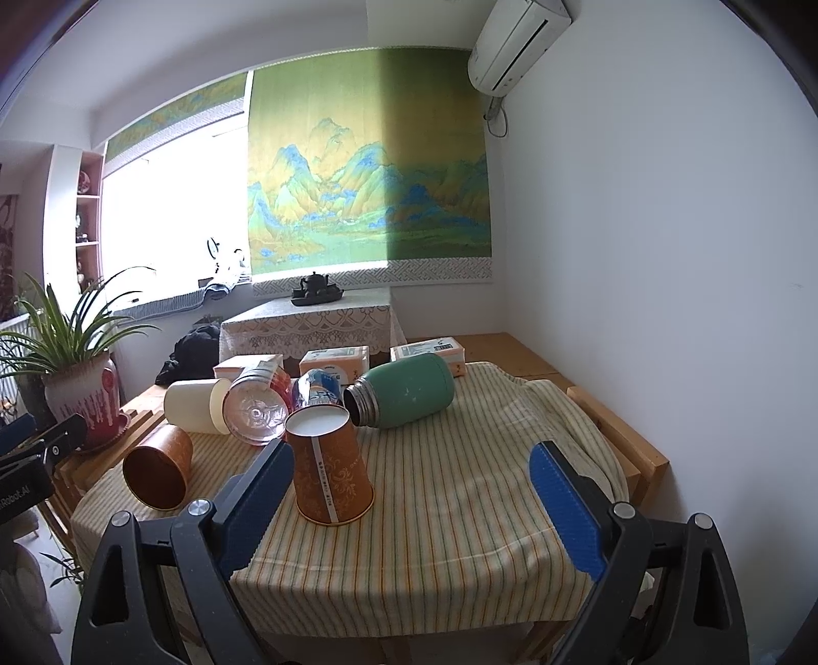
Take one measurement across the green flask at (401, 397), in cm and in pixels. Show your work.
Actual size ≈ 7.2 cm
Opposite edges: (388, 363), (410, 421)
Size in the image = √((410 - 388)² + (421 - 363)²) = 62 px
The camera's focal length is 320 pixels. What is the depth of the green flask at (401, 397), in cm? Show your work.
Depth = focal length × actual size / size in the image = 320 × 7.2 / 62 = 37.2 cm
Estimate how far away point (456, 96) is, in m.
1.433
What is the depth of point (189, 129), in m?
1.316
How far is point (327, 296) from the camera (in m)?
1.336
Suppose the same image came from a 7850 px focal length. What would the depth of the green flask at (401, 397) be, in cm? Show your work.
Depth = focal length × actual size / size in the image = 7850 × 7.2 / 62 = 911.6 cm
